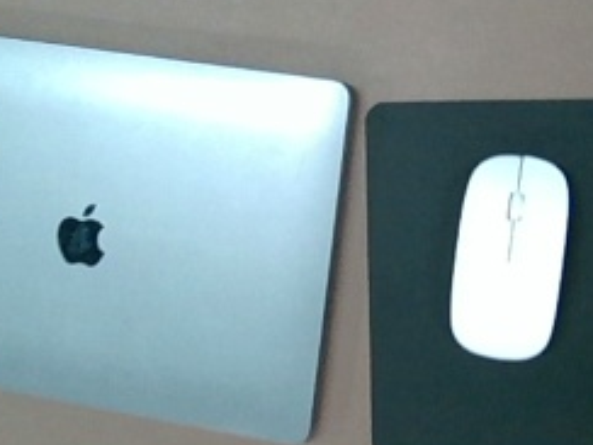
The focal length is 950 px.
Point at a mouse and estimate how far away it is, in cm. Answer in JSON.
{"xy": [509, 271], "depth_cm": 52.1}
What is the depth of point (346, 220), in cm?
54.1
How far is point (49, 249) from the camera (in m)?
0.561
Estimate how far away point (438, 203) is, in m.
0.533
